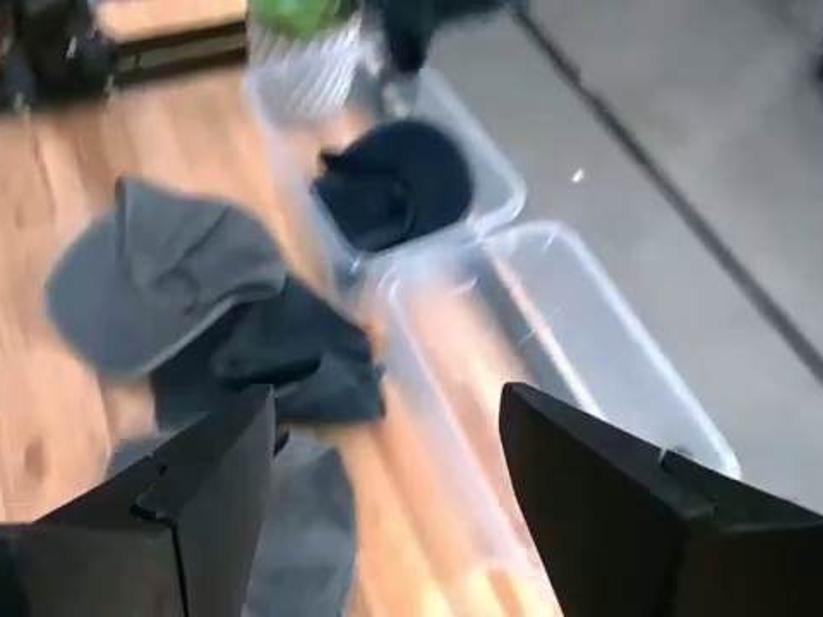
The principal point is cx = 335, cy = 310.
### xyz of the hat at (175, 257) relative to the camera, in millimeters, axes x forward, y right, z up.
(585, -179, 53)

### Where in 3D space is the brim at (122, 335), relative to the camera? Use the camera axes x forward, y right, z up and give the answer in millimeters.
(541, -218, -26)

